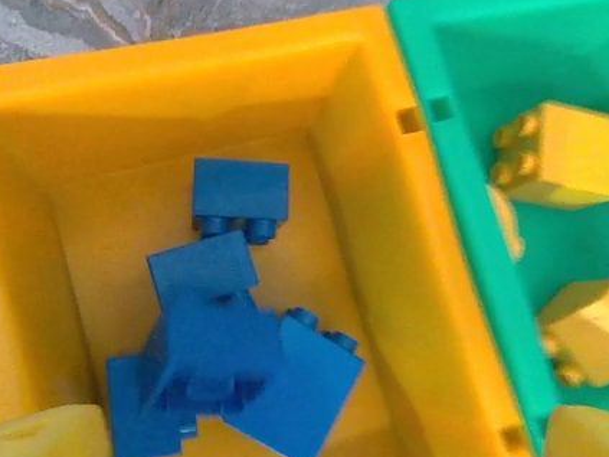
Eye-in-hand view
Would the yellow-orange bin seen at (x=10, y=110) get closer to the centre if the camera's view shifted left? yes
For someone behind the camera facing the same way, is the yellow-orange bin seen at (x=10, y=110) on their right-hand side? no
